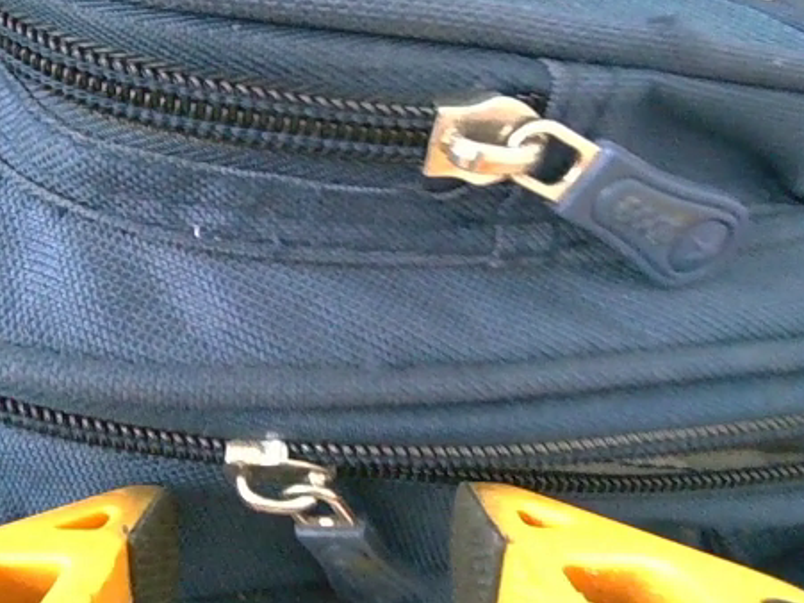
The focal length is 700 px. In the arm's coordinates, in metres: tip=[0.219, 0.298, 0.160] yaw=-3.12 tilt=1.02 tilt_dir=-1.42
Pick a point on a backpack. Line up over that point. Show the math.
Backpack: pixel (355, 197)
Going straight down, the gripper lands at: (324, 530)
Error right in the picture: about 0.009 m
Error up in the picture: about 0.037 m
Picture right, in the arm's axes = (cos(yaw), sin(yaw)) = (cos(-3.12), sin(-3.12)) = (-1.000, -0.022)
Picture up, in the arm's axes = (-sin(yaw), cos(yaw)) = (0.022, -1.000)
Move = error right * picture right + error up * picture up = 0.009 * (-1.000, -0.022) + 0.037 * (0.022, -1.000) = (-0.008, -0.037) m
Goal = tip + move = (0.219, 0.298) + (-0.008, -0.037) = (0.211, 0.261) m
Length of the move = sqrt((-0.008)^2 + (-0.037)^2) = 0.038 m
Lined up already (within 0.02 m)? 0.038 >= 0.02, so no
